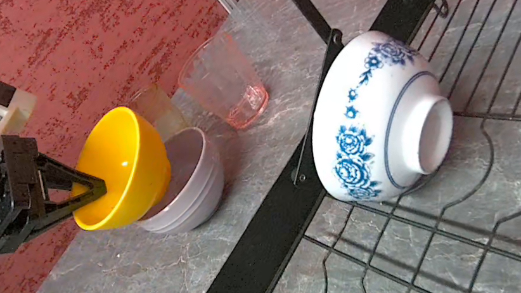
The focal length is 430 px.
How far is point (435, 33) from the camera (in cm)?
41.6
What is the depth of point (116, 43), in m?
0.745
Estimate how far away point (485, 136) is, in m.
0.322
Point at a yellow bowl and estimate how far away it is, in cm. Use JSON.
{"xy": [122, 150], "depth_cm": 45.2}
